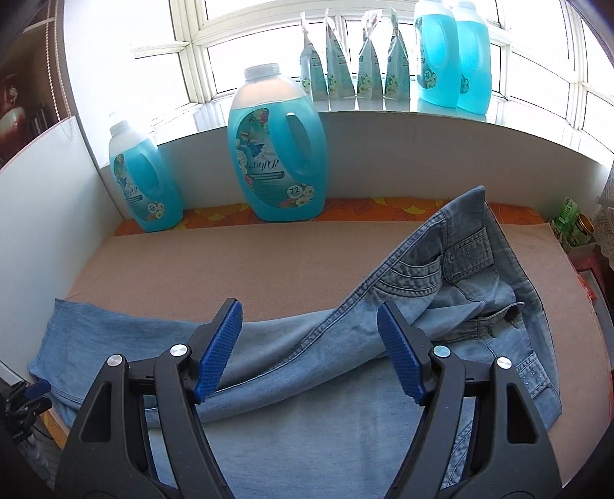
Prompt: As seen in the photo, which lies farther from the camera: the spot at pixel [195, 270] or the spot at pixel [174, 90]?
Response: the spot at pixel [174, 90]

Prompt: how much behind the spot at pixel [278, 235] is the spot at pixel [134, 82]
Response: 3.8in

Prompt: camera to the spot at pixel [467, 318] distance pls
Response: 8.2in

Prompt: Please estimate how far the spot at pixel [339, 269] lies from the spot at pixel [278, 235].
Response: 5.0in

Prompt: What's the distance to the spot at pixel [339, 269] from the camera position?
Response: 13.0in

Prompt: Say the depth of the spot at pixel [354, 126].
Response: 14.3in

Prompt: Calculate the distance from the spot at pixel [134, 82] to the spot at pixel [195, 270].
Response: 28.8in

